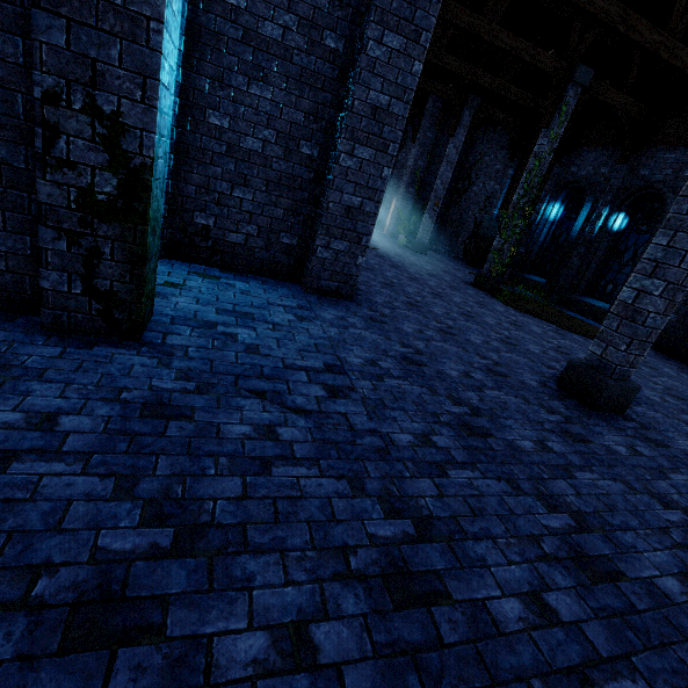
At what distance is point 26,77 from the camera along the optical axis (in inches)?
112

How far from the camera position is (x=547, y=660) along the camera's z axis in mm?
1968

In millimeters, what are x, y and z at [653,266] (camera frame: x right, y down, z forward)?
(4092, -1032, 4947)

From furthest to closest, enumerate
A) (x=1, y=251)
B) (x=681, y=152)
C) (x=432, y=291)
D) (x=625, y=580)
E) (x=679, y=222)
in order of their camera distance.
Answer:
(x=681, y=152) > (x=432, y=291) > (x=679, y=222) > (x=1, y=251) > (x=625, y=580)

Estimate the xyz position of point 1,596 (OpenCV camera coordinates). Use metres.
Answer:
(-1.44, 1.06, 1.56)

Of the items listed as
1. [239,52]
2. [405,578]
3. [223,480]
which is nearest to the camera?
[405,578]

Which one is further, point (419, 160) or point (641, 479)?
point (419, 160)

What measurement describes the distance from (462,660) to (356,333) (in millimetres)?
4189

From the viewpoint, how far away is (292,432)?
3086mm

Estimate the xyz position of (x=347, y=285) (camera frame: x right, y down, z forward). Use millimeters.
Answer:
(60, -1107, 7039)

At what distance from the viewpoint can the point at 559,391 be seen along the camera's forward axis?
19.0 feet

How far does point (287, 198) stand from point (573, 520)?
6.04m

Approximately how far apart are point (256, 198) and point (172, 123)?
160cm

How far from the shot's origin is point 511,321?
31.4 feet

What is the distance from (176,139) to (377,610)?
21.4 feet

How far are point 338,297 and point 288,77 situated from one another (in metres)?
3.63

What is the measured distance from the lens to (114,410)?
2.74 metres

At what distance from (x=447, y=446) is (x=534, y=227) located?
53.5ft

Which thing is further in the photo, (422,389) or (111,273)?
(422,389)

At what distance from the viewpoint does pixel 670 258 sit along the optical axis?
4.79 meters

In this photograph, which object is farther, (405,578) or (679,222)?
(679,222)

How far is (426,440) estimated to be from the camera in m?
3.53

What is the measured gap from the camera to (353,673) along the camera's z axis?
5.48ft
